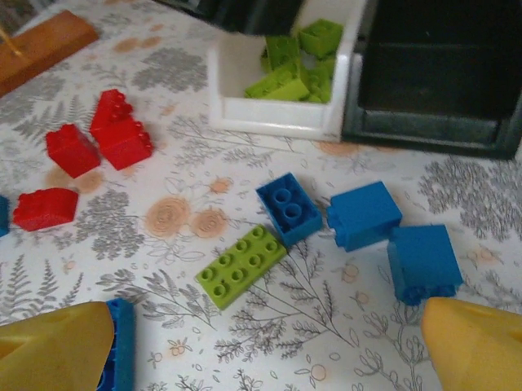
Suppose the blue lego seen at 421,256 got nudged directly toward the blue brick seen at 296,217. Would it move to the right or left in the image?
left
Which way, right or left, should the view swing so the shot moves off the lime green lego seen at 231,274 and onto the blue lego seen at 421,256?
right
